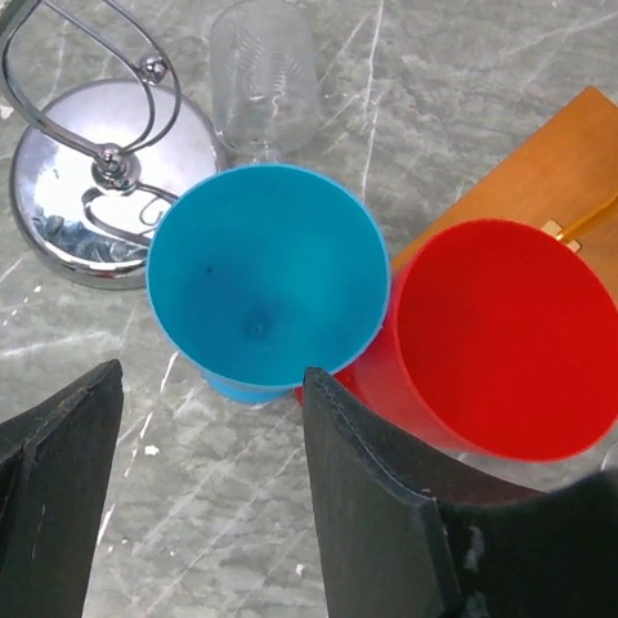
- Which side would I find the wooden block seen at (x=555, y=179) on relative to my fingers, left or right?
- Right
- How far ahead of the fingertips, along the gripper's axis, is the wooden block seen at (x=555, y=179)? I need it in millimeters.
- 214 mm
